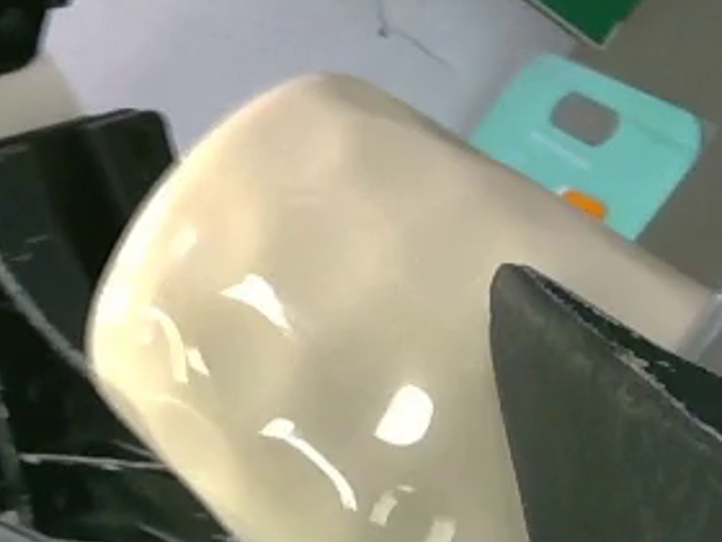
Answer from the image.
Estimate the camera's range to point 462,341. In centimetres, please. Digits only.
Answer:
15.3
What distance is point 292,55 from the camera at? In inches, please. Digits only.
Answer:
32.4
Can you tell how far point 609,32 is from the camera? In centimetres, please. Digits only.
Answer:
77.7
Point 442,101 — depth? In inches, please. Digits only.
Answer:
34.5
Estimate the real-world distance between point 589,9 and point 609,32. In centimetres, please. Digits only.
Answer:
2.5
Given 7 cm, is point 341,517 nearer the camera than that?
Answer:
No
